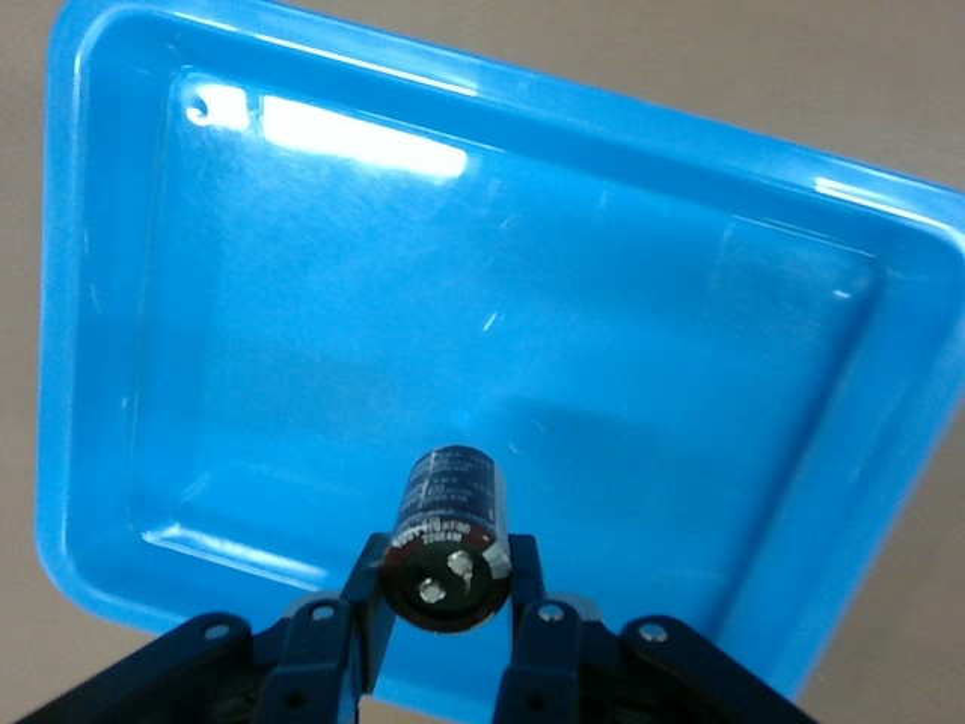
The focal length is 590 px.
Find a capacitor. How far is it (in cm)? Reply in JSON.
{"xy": [448, 528], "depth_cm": 13.3}
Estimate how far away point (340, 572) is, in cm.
27.8
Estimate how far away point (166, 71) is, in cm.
21.5
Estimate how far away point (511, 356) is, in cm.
24.1
